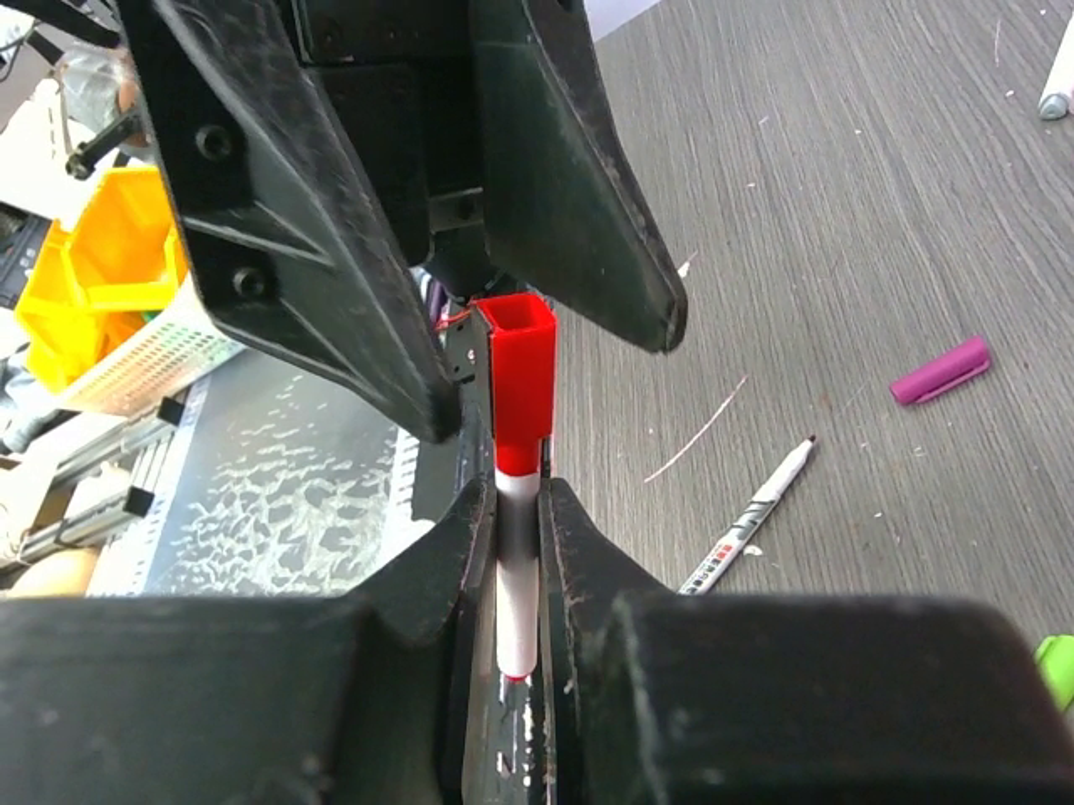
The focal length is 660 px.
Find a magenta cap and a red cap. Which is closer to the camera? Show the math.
Magenta cap: at (945, 373), depth ~ 28.9 cm
Red cap: at (521, 319), depth ~ 11.6 cm
Comparison: 11.6 < 28.9
Closer to the camera: red cap
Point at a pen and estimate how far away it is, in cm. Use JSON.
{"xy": [729, 545], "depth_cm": 31.2}
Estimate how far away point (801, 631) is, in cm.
3.3
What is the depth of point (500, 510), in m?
0.132
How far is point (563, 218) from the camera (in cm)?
14.4
